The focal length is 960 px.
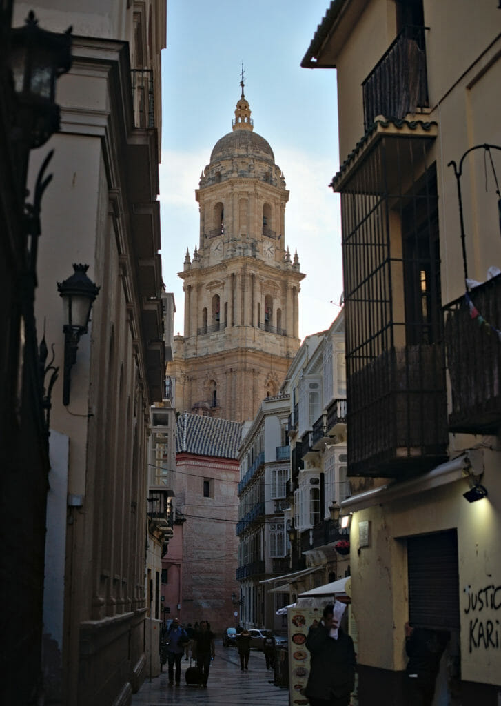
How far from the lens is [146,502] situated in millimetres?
26125

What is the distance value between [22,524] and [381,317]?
672 cm

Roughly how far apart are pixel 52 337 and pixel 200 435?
6380cm

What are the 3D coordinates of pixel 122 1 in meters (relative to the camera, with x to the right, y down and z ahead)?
(-1.51, -4.13, 11.23)

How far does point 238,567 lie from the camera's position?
66250mm

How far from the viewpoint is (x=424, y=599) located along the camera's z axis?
37.3ft

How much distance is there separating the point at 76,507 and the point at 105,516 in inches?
112

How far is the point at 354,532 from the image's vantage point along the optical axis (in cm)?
1393

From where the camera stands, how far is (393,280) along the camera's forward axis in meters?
12.2

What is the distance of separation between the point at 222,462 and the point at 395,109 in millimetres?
60791

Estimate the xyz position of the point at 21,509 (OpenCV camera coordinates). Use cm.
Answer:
(-134, 91, 557)

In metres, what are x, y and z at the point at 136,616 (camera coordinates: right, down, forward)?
(-2.31, 5.30, 19.28)

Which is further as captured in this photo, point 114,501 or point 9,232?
point 114,501

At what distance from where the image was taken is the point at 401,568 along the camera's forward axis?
39.6ft

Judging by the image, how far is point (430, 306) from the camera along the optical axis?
1158 cm

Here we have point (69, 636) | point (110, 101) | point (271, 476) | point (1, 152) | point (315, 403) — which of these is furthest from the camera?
point (271, 476)

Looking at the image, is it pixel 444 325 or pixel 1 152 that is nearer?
pixel 1 152

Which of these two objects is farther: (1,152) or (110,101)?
(110,101)

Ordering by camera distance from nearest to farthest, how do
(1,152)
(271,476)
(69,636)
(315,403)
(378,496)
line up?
(1,152) < (69,636) < (378,496) < (315,403) < (271,476)

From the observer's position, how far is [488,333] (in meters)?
8.45

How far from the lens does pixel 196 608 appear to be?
6600 centimetres

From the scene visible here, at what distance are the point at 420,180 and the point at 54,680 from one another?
7.15 metres

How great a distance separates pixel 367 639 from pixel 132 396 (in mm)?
7019
